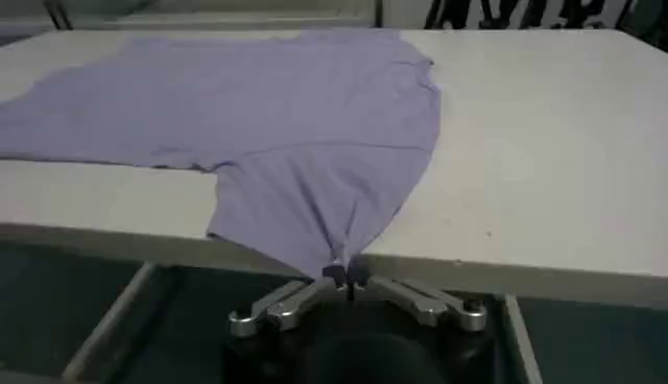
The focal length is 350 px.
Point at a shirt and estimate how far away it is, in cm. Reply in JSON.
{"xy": [283, 115], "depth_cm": 40.4}
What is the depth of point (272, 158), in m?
0.33
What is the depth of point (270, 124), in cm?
38.6
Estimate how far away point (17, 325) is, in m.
1.02
